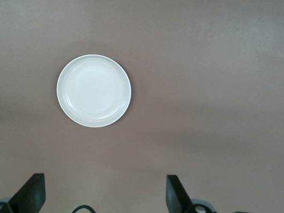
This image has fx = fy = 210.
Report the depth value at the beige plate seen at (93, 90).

22.6 inches

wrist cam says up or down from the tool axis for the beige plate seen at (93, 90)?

Up

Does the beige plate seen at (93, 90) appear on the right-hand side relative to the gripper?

Nope

